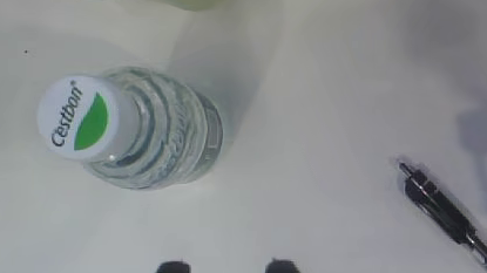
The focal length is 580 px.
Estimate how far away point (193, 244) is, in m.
0.38
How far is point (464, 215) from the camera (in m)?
0.35
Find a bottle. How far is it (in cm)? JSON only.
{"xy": [140, 129], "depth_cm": 22.3}
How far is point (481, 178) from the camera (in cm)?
34.6
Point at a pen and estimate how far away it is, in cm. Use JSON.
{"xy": [421, 189], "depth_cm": 34.4}
